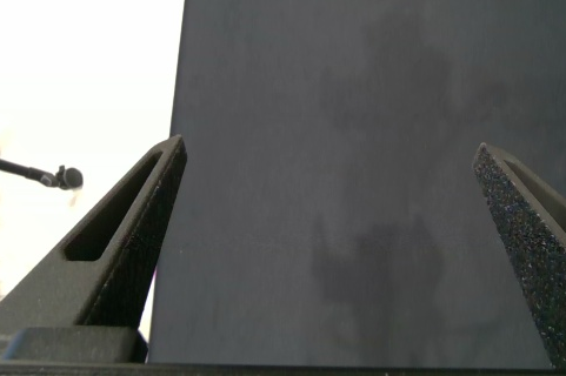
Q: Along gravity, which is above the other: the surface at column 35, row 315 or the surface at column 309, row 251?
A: the surface at column 35, row 315
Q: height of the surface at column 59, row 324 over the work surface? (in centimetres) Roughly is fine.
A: 36 cm
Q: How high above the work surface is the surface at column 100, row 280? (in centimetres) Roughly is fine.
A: 35 cm
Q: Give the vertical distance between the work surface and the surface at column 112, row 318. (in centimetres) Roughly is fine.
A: 35 cm
